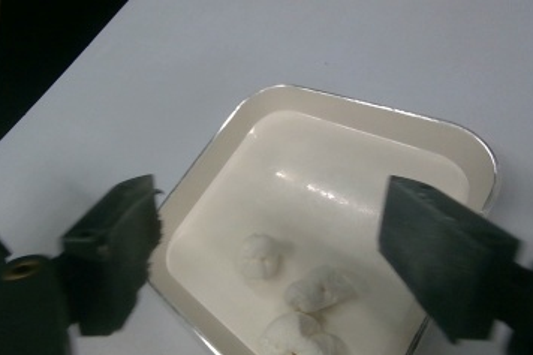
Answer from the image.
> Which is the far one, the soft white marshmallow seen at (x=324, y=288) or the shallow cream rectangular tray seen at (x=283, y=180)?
the shallow cream rectangular tray
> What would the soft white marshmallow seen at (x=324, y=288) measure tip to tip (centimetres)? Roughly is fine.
3 centimetres
